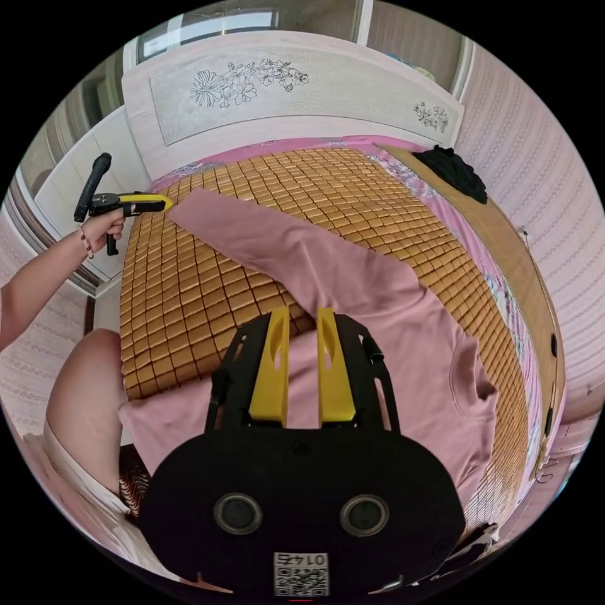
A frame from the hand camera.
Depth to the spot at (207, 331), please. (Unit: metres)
0.241 meters
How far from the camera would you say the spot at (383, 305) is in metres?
0.265 meters
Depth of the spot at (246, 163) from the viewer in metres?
0.427 meters
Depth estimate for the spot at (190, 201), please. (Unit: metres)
0.347 meters
